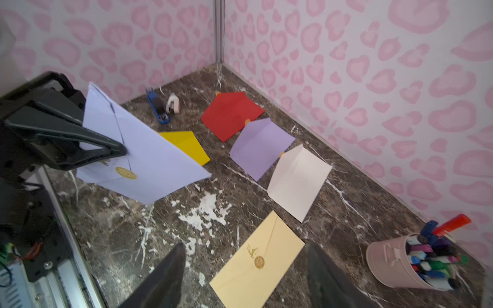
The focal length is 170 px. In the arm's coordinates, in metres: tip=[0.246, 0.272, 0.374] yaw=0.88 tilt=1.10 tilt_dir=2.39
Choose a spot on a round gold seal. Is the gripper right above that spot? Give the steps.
Round gold seal: at (259, 261)
Going straight down, the gripper lands at: (227, 280)
Error right in the image ≈ 0.072 m
Error up in the image ≈ 0.036 m
Image right, in the arm's axes = (cos(yaw), sin(yaw)) = (cos(0.88), sin(0.88)) = (0.637, 0.771)
Image up, in the arm's axes = (-sin(yaw), cos(yaw)) = (-0.771, 0.637)
Move = error right · image right + error up · image up = 0.072 · (0.637, 0.771) + 0.036 · (-0.771, 0.637) = (0.018, 0.078) m
Target = tip + move = (0.246, 0.272) + (0.018, 0.078) = (0.264, 0.350) m
Length of the move = √(0.018² + 0.078²) = 0.080 m
Lined up (within 0.02 m)? 0.080 ≥ 0.02, so no
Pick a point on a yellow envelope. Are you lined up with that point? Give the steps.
Yellow envelope: at (245, 281)
Going straight down, the gripper lands at: (227, 280)
Error right in the image ≈ 0.040 m
Error up in the image ≈ -0.002 m
Image right, in the arm's axes = (cos(yaw), sin(yaw)) = (cos(0.88), sin(0.88)) = (0.637, 0.771)
Image up, in the arm's axes = (-sin(yaw), cos(yaw)) = (-0.771, 0.637)
Move = error right · image right + error up · image up = 0.040 · (0.637, 0.771) + (-0.002) · (-0.771, 0.637) = (0.027, 0.030) m
Target = tip + move = (0.246, 0.272) + (0.027, 0.030) = (0.273, 0.302) m
Length of the move = √(0.027² + 0.030²) = 0.040 m
Lined up (within 0.02 m)? 0.040 ≥ 0.02, so no
